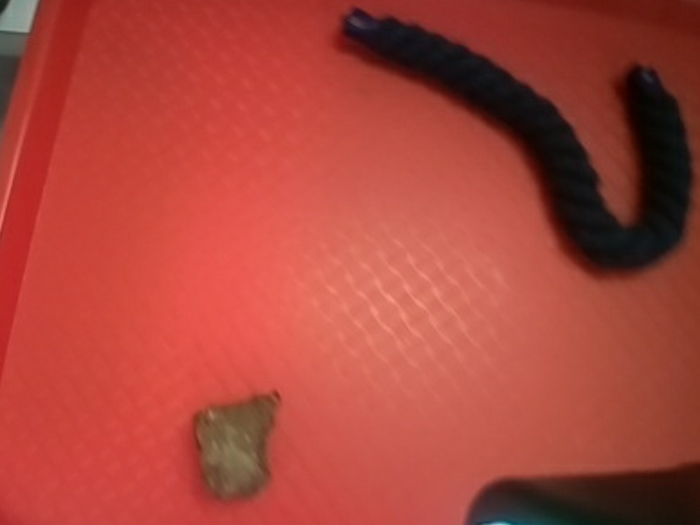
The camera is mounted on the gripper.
Between the surface at (58, 341) and the surface at (396, 206), the distance is 148 millimeters.
From the viewpoint of this photo, the surface at (31, 478) is 208 millimeters away.
The depth at the surface at (58, 341) is 223 millimeters.
